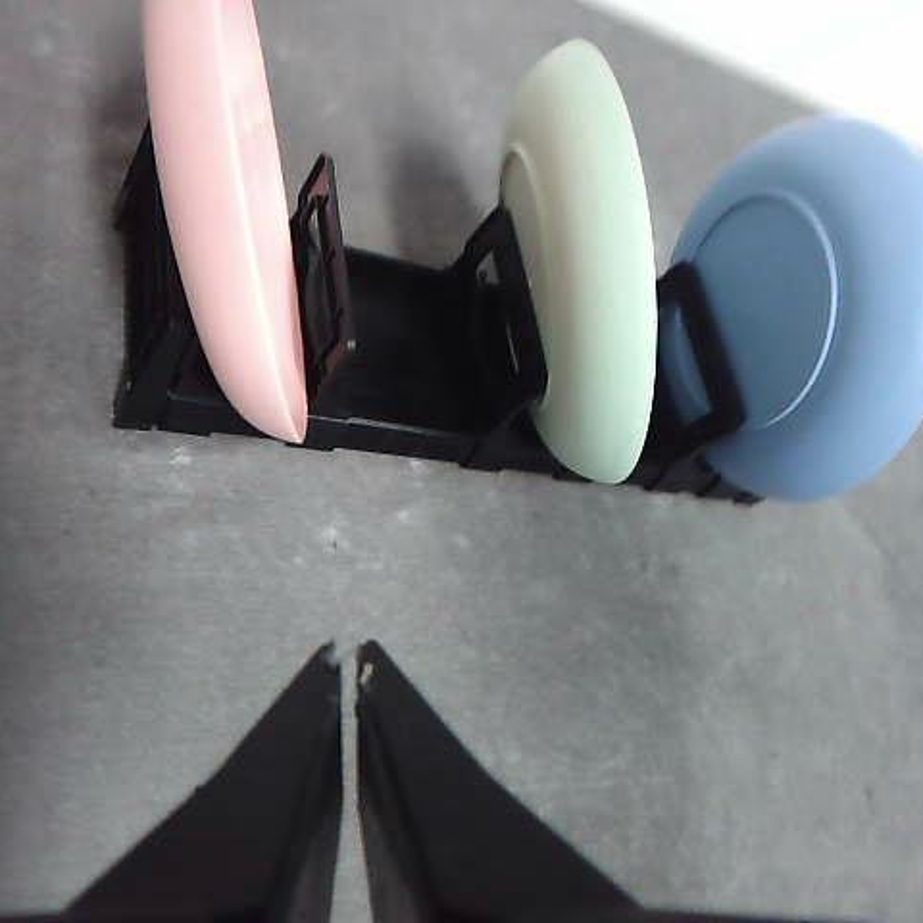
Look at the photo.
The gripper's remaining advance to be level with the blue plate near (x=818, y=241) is 305 mm.
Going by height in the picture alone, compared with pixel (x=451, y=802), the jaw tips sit higher.
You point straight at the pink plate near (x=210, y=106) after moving 40 mm to the left and 78 mm up.
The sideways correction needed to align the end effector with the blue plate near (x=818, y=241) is 212 mm to the right.
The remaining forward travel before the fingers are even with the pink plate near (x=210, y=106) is 158 mm.
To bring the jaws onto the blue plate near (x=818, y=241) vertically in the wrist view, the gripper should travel 25 mm up.
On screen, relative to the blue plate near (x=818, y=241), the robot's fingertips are lower.
